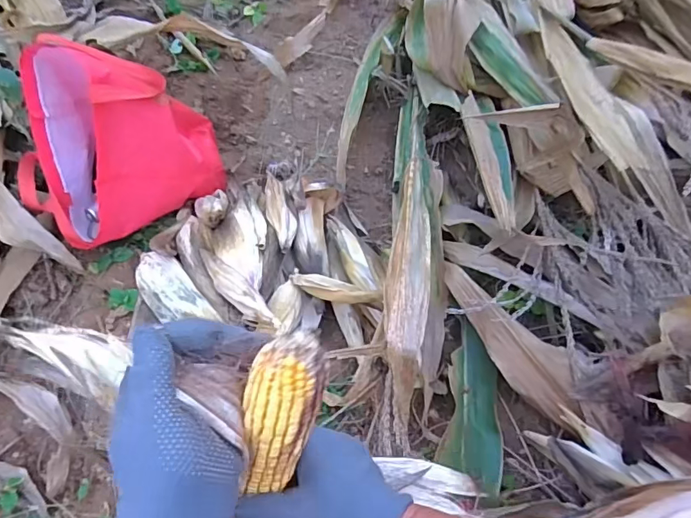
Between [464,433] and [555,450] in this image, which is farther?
[464,433]

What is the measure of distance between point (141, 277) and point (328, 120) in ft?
1.930

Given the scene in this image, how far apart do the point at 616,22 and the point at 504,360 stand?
2.289 feet

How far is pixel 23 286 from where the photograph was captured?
2.663 feet

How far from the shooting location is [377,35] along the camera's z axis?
1.146 meters

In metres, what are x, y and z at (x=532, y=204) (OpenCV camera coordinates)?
(0.306, -0.090, 0.798)

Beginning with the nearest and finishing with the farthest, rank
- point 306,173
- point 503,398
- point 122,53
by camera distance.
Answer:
point 503,398 < point 306,173 < point 122,53

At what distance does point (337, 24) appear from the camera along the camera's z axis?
1.278 meters

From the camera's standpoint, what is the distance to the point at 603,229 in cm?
68.5

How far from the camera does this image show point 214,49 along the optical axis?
1319 millimetres

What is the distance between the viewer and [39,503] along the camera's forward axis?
670 mm

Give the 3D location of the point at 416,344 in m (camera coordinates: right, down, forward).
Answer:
(0.088, 0.105, 0.595)

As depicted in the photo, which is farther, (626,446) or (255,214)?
(255,214)

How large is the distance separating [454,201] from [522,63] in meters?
0.255

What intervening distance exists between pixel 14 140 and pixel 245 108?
526mm

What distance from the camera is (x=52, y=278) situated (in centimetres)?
83.2

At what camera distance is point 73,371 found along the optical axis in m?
0.318

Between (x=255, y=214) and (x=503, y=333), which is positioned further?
(x=255, y=214)

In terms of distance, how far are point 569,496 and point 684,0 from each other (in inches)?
35.61

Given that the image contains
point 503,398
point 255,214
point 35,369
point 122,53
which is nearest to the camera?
point 35,369

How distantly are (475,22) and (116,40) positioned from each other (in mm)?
769

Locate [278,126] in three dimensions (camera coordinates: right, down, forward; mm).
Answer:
(-168, -328, 1177)

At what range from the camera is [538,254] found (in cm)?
73.5
